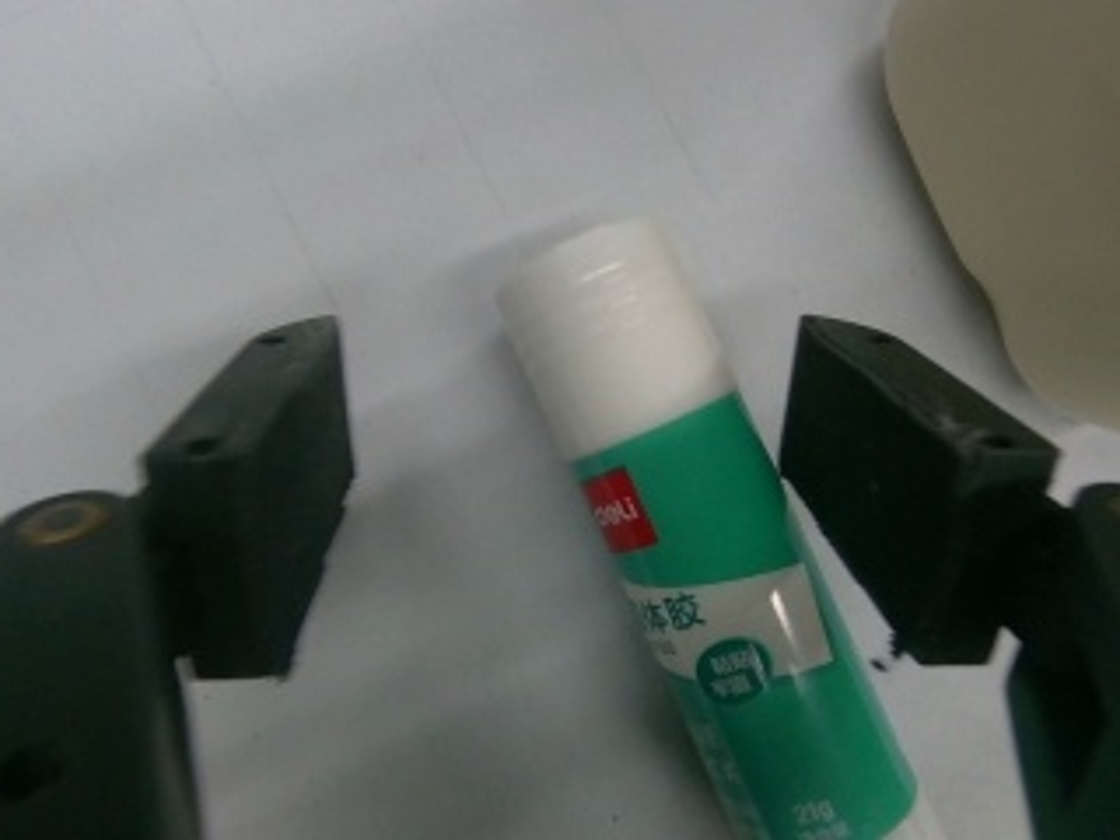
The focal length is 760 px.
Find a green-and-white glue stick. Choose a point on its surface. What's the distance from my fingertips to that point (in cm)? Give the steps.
Where the fingertips would meet: at (563, 388), depth: about 10.8 cm
Green-and-white glue stick: at (603, 313), depth: about 9.5 cm
Forward = object depth - fingertip depth = 9.5 - 10.8 = -1.3 cm
Right of the fingertips: about 0.5 cm
Down from the fingertips: about -0.9 cm
Distance = sqrt(forward^2 + right^2 + down^2) = sqrt((-1.3)^2 + 0.5^2 + (-0.9)^2) = 1.7 cm
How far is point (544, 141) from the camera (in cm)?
12.0
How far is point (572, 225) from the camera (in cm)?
11.9
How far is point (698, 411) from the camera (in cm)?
9.4
